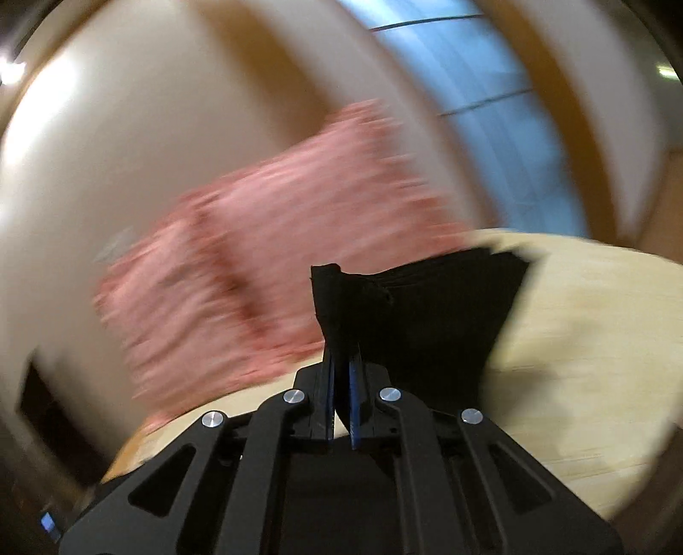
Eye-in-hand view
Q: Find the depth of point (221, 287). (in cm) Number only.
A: 54.8
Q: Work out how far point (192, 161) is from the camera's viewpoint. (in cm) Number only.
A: 60.1
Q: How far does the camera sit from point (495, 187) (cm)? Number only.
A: 94.4
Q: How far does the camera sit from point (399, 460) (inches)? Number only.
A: 2.3
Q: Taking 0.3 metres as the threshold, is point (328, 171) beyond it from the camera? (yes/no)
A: Yes
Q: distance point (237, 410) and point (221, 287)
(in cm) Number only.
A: 26.7
